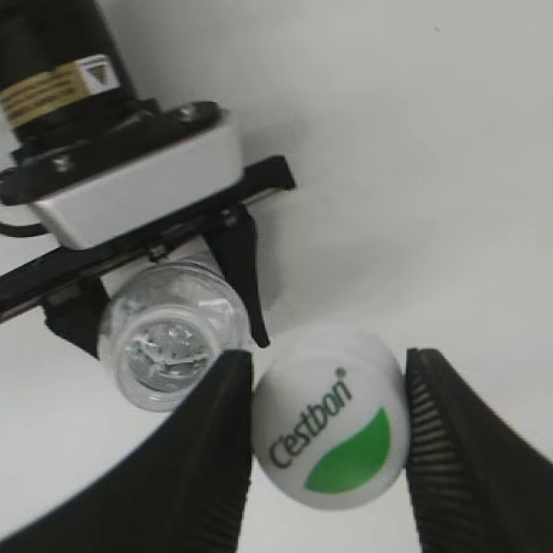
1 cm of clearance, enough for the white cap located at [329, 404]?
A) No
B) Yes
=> A
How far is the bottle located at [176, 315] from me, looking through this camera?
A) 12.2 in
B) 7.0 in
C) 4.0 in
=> B
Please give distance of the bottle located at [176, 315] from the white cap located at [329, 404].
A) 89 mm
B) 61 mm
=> A
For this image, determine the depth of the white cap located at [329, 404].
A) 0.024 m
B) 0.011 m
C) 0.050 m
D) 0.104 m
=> D
